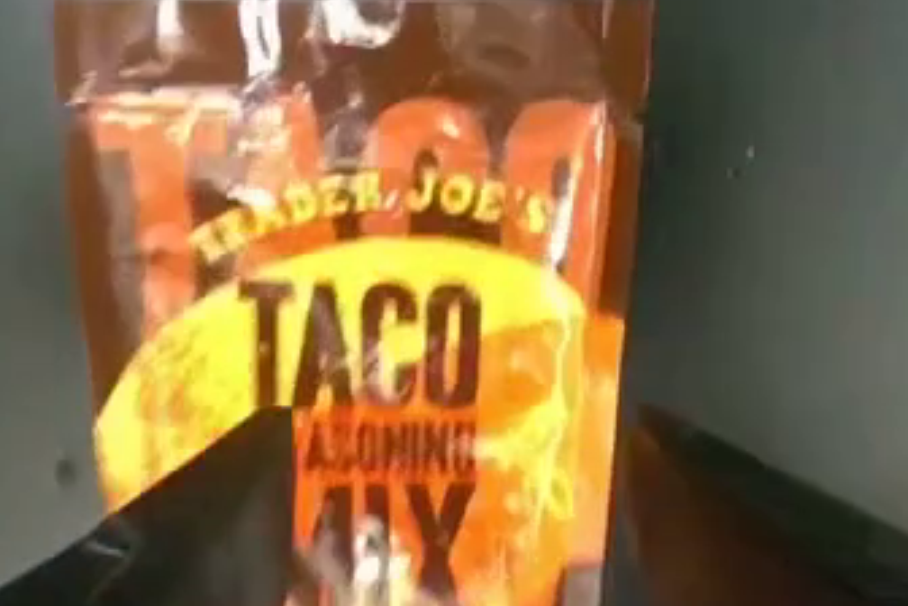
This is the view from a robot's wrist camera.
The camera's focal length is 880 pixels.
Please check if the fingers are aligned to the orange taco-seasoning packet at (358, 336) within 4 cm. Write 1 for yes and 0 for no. 1
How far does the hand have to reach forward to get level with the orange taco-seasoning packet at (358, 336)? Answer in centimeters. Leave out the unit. 0.7
